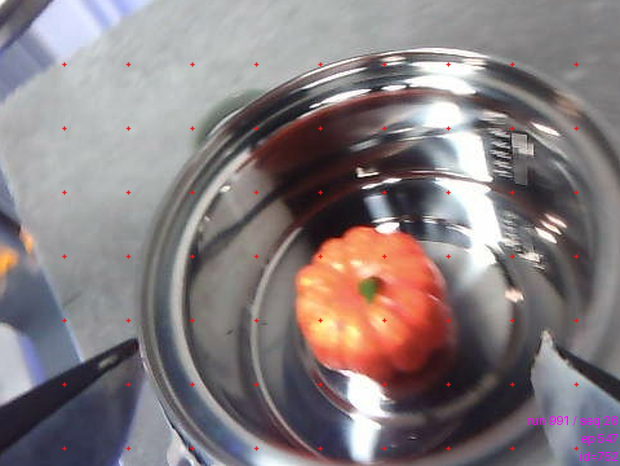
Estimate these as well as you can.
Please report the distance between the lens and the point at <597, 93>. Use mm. Looks like 431 mm.
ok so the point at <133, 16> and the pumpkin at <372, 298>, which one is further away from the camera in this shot The point at <133, 16>.
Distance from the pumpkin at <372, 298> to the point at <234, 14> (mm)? roughly 471 mm
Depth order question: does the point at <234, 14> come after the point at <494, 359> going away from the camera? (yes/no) yes
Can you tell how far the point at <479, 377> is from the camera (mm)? About 318 mm.
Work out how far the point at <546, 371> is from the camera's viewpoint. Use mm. It's roughly 121 mm from the lens.
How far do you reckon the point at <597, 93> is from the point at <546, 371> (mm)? My estimate is 376 mm.
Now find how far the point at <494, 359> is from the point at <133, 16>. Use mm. About 603 mm apart.
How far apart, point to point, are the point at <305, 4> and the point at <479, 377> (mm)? Around 449 mm, point to point.
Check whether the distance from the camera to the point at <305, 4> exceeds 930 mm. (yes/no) no
